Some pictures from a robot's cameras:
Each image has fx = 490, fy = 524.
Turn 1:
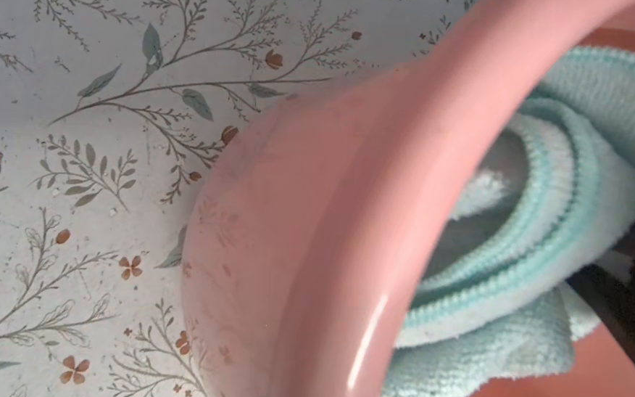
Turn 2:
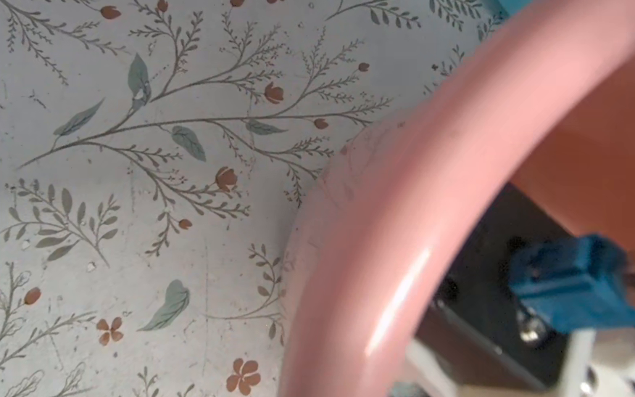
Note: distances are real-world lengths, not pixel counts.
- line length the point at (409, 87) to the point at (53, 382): 23.8 cm
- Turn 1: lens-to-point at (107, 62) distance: 27.0 cm
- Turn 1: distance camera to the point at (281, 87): 29.6 cm
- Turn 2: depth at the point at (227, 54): 26.6 cm
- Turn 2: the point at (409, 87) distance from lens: 29.6 cm
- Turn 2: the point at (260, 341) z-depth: 25.5 cm
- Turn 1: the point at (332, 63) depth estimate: 30.7 cm
